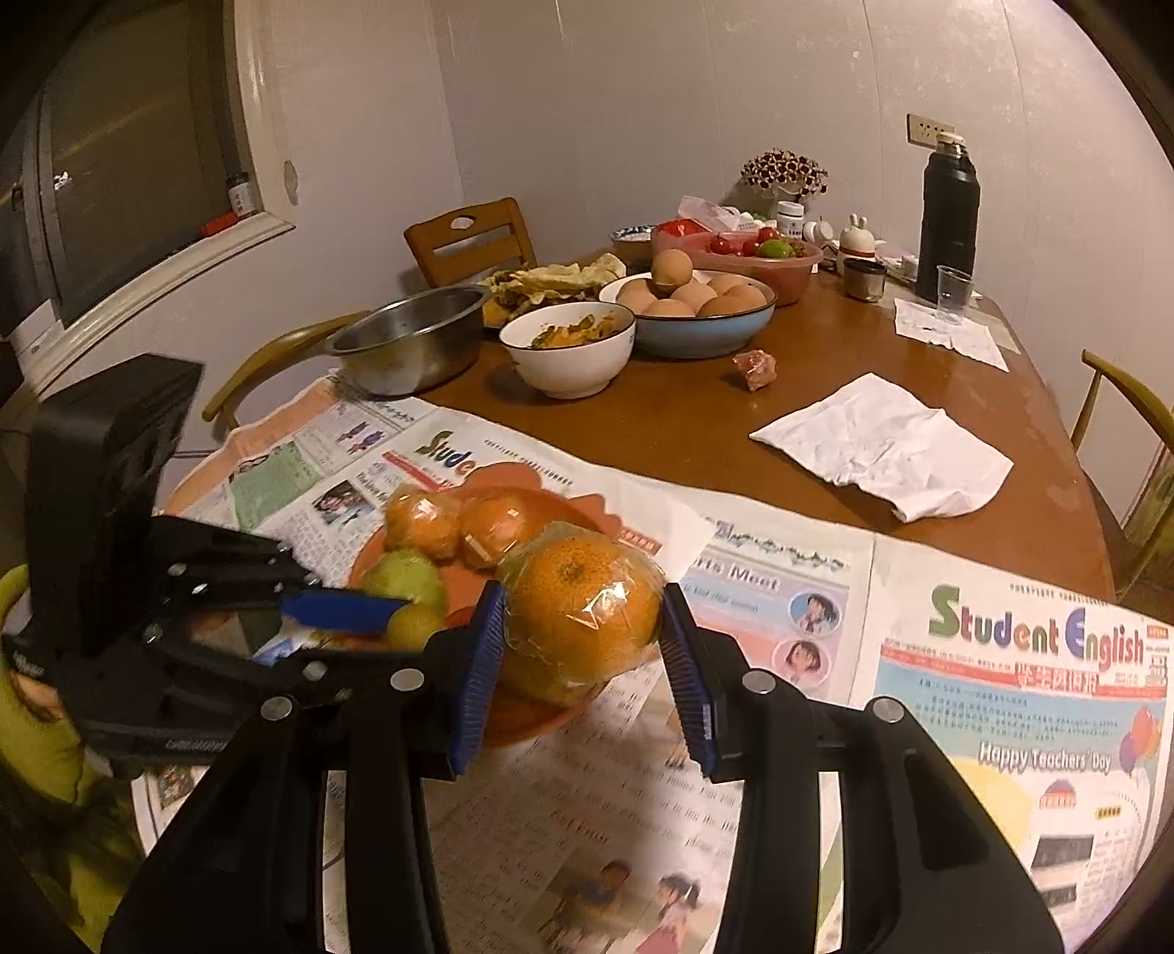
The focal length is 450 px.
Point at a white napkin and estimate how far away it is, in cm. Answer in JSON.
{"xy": [870, 435], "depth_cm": 28.2}
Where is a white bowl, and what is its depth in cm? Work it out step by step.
Pixel: (585, 369)
Opposite edges: (508, 353), (631, 348)
Span in the image = √((631 − 508)² + (353 − 348)²) = 123 px
Real span ≈ 9.7 cm
Depth = focal length × real span / span in the image = 450 × 9.7 / 123 = 35.5 cm
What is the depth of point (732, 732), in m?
0.068
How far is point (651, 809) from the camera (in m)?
0.135
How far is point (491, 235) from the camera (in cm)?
121.9
